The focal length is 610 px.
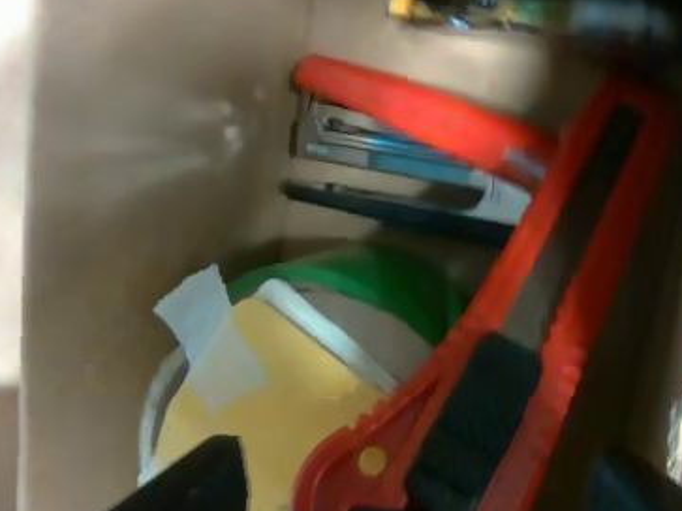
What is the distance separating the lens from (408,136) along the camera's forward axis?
17.1 cm

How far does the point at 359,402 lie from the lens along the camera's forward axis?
0.130 m

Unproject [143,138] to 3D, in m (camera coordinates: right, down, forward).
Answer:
(-0.053, -0.032, 0.173)

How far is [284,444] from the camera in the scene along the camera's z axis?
13.0 cm

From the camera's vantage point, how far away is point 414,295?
0.550ft

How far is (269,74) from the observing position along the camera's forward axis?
0.208 metres

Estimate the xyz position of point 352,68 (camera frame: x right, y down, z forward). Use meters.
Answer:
(0.004, -0.054, 0.176)

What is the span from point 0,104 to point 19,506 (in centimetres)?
16.1

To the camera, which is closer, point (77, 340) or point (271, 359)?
point (271, 359)

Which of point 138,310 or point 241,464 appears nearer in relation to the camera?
point 241,464

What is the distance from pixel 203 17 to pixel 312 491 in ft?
0.430

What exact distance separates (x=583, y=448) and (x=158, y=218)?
0.485 ft

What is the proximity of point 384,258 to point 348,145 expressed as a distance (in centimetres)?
4.2

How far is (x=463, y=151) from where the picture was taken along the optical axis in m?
0.163

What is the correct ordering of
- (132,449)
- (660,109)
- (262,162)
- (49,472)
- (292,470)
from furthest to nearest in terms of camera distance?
(262,162) > (132,449) > (49,472) > (660,109) > (292,470)

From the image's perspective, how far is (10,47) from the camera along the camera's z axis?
0.835 feet

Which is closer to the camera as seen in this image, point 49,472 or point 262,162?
point 49,472

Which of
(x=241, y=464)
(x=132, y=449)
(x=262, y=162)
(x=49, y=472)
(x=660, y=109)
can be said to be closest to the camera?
(x=241, y=464)

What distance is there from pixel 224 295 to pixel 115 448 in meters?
0.076

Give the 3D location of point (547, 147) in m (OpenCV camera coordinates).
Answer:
(0.054, -0.028, 0.155)

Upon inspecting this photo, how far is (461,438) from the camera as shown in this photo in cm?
12.1

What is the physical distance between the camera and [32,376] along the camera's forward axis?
164 millimetres

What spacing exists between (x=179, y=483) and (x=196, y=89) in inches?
5.17
